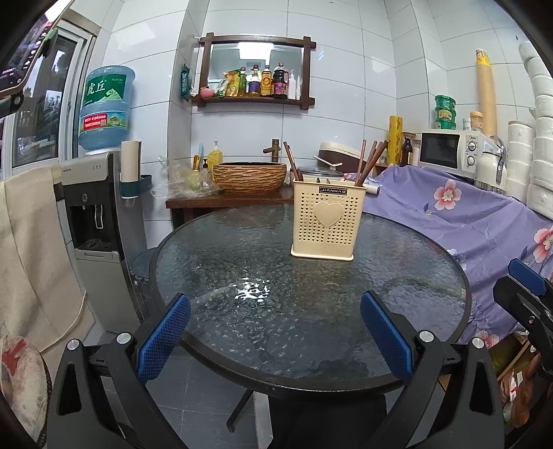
<question>how far away is the cream utensil holder @ (326, 225) from the camera in this shot
I need it in cm.</question>
<answer>40.4</answer>
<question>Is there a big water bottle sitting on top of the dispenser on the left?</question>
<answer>Yes, a blue one.</answer>
<question>Can you measure the shelf bottles @ (264, 81) to the cream utensil holder @ (326, 225)? I need it in cm.</question>
<answer>112.4</answer>
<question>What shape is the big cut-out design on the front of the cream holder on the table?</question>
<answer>It is shaped like a heart.</answer>
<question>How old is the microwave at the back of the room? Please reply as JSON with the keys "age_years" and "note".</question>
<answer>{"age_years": null, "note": "The photo doesn't show how old the microwave is, so I can't tell."}</answer>
<question>What depth would a depth sensor at the camera report for the shelf bottles @ (264, 81)? I need it in cm.</question>
<answer>105.2</answer>
<question>Depth estimate for point (249, 249), please. I need it in cm.</question>
<answer>46.6</answer>
